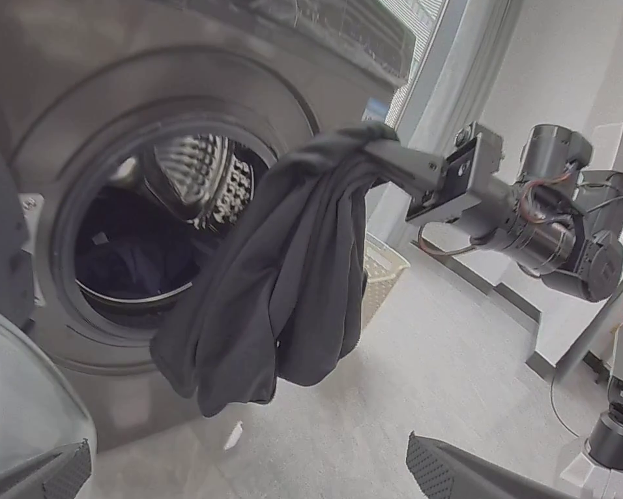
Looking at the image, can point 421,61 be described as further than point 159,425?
Yes

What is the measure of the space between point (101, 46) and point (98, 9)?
30 mm

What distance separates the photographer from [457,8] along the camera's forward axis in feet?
5.743

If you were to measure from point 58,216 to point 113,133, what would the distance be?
3.68 inches

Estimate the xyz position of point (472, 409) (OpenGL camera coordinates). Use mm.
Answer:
(612, -568, -1137)

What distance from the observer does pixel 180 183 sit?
2.204 feet

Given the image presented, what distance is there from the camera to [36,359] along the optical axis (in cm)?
14.1

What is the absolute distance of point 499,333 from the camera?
190.5 centimetres

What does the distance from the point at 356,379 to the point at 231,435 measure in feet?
1.558

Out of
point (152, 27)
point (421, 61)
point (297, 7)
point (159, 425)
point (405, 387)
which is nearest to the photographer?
point (152, 27)

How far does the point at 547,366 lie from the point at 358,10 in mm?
1961

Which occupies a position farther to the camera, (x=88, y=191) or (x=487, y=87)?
(x=487, y=87)

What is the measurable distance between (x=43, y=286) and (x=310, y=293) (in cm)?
27.1

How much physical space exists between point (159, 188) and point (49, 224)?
394mm

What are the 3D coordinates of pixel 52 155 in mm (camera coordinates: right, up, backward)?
(-214, 85, -230)

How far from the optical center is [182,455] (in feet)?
1.883

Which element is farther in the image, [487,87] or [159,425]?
[487,87]

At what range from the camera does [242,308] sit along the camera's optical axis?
0.920 feet

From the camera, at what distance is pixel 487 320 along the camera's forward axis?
6.609 ft

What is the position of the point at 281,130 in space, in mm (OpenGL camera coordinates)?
(-33, 147, -410)

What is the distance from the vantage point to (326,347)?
28.3 cm

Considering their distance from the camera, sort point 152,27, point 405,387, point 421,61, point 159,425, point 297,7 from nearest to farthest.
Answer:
point 152,27, point 297,7, point 159,425, point 405,387, point 421,61

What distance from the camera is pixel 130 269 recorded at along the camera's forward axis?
1.602ft
